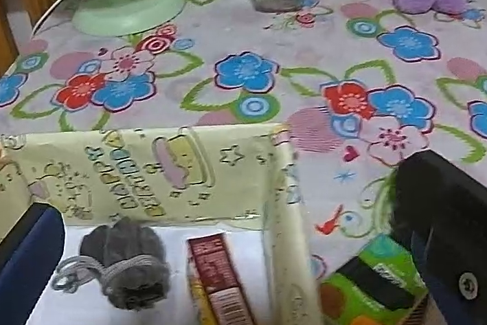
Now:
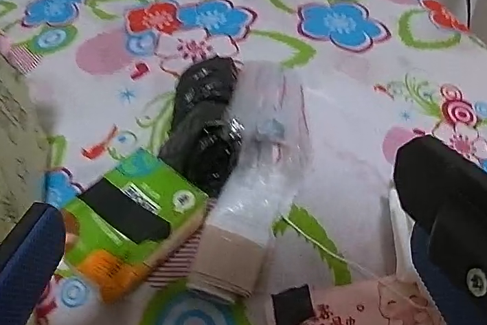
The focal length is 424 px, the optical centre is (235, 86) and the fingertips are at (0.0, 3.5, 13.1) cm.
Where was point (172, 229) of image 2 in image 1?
[415, 300]
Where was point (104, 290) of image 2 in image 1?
out of view
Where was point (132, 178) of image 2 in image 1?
[381, 258]
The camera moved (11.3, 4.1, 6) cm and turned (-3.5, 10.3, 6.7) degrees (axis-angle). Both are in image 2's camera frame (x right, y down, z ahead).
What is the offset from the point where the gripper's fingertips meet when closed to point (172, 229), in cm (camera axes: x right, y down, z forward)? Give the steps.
In image 1: (415, 300)
Lens distortion: too large to triangulate
Depth ≈ 18.7 cm
Right of the camera ≈ -2.9 cm
Down from the camera ≈ 6.6 cm
From the fingertips = (right, down, depth) − fingertips = (-2.9, 6.6, 18.7) − (0.0, 3.5, 13.1) = (-2.9, 3.1, 5.6) cm
Would closing now pinch that exact spot? no
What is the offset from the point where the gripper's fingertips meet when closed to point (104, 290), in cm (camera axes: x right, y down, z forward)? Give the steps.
In image 1: out of view, so can't triangulate
Depth ≈ 16.5 cm
Right of the camera ≈ -5.8 cm
Down from the camera ≈ 9.0 cm
From the fingertips = (right, down, depth) − fingertips = (-5.8, 9.0, 16.5) − (0.0, 3.5, 13.1) = (-5.8, 5.5, 3.4) cm
Would closing now pinch that exact spot? no
